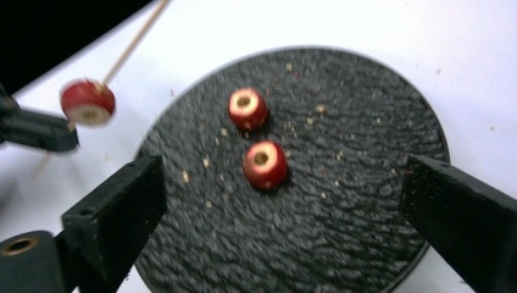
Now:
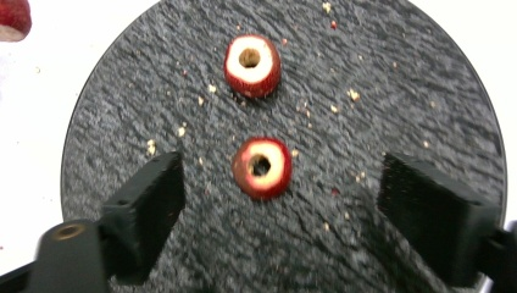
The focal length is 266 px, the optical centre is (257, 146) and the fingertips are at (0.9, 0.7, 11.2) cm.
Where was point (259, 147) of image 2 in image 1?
[258, 147]
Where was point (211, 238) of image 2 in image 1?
[234, 230]
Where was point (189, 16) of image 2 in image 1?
[203, 94]
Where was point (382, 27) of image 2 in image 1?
[327, 67]
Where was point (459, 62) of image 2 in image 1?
[381, 69]
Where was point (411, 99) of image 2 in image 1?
[360, 100]
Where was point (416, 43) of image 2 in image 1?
[350, 69]
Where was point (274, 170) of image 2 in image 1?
[271, 157]
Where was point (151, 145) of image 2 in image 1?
[185, 175]
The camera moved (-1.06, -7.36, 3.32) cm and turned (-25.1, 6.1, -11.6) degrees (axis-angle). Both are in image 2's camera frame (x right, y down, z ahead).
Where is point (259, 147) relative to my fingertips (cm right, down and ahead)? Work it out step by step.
Match in image 1: (258, 147)
Lens distortion: small
With the camera's turn undone = (258, 147) rotated by (25.1, -6.1, 11.6) degrees = (241, 20)
Parallax in y = 20 - 147 = -127 px
Pixels from centre = 20 - 146 = -126 px
Depth = (focal length * move down - pixels from centre * move ahead) / parallax = (266 * (-7.36) - (-126) * 3.32) / (-127) = (-1957.76 - (-418.32)) / (-127) = -1539.44 / (-127) = 12.1 cm
Right of the camera = (x - centre x) * depth / focal length = (259 - 257) * 12.1 / 266 = 0.1 cm
Down from the camera = (y - centre y) * depth / focal length = (147 - 146) * 12.1 / 266 = 0.0 cm
Offset = (right, down, depth) - fingertips = (0.1, 0.0, 12.1) - (0.9, 0.7, 11.2) = (-0.8, -0.7, 0.9) cm
Between the fingers? maybe
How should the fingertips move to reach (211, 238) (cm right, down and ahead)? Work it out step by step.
Match in image 1: (234, 230)
Lens distortion: small
With the camera's turn undone = (234, 230) rotated by (25.1, -6.1, 11.6) degrees = (202, 103)
Parallax in y = 103 - 238 = -135 px
Pixels from centre = 103 - 146 = -43 px
Depth = (focal length * move down - pixels from centre * move ahead) / parallax = (266 * (-7.36) - (-43) * 3.32) / (-135) = (-1957.76 - (-142.76)) / (-135) = -1815 / (-135) = 13.4 cm
Right of the camera = (x - centre x) * depth / focal length = (211 - 257) * 13.4 / 266 = -2.3 cm
Down from the camera = (y - centre y) * depth / focal length = (238 - 146) * 13.4 / 266 = 4.6 cm
Offset = (right, down, depth) - fingertips = (-2.3, 4.6, 13.4) - (0.9, 0.7, 11.2) = (-3.2, 3.9, 2.2) cm
Between the fingers? no
